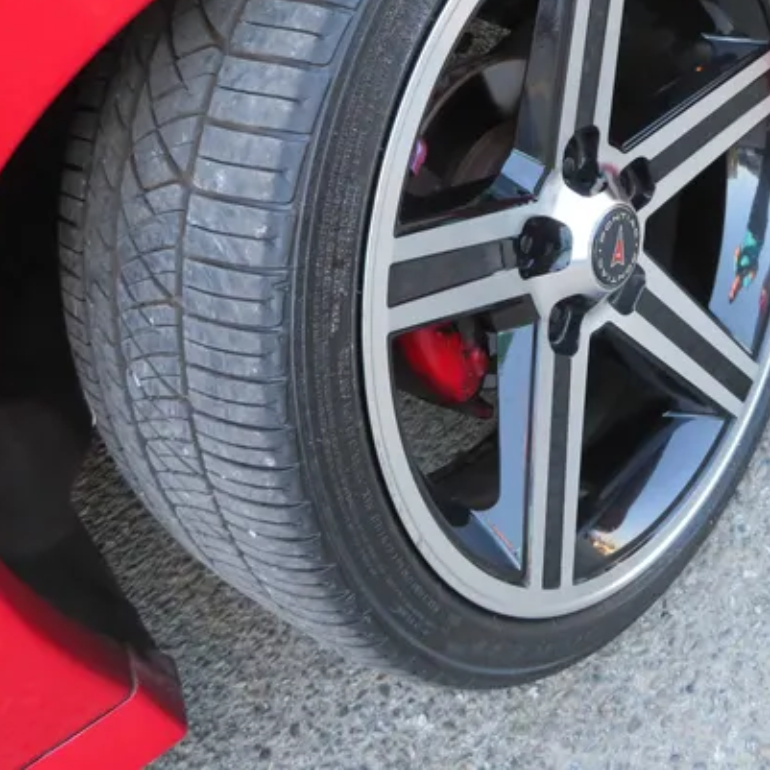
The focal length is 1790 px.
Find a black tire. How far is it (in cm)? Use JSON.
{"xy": [285, 229], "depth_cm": 119.5}
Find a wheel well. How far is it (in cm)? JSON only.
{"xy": [20, 296], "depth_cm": 143.7}
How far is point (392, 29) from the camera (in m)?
1.22
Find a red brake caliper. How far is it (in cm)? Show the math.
Location: (446, 361)
Endpoints: (402, 335), (479, 386)
Size in pixels = √((479 - 402)² + (386 - 335)²) = 92 px
Actual size ≈ 7.7 cm
Distance = focal length × actual size / size in pixels = 1790 × 7.7 / 92 = 149.8 cm
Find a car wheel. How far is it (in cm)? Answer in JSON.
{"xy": [454, 237], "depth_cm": 134.0}
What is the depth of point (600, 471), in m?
1.69
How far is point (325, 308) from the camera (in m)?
1.23
